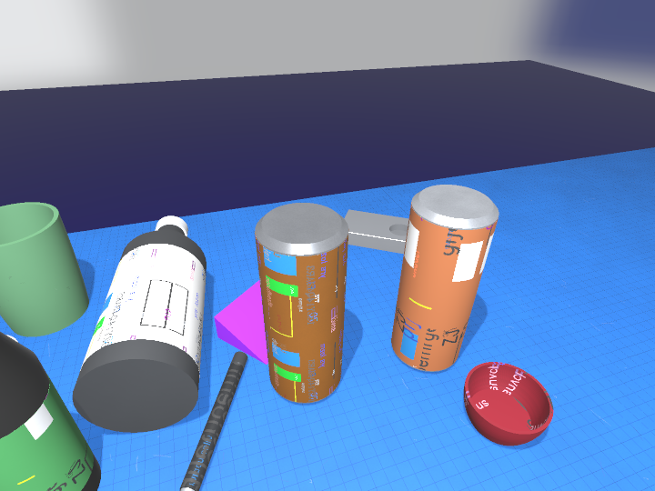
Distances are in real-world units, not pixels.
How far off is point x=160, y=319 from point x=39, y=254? 0.121 m
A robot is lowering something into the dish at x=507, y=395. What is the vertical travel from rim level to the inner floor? 0.021 m
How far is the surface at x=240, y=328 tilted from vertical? 66 degrees
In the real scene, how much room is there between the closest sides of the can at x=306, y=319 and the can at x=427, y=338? 0.045 m
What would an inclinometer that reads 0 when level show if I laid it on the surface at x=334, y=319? 90 degrees
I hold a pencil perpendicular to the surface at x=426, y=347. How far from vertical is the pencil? 90 degrees
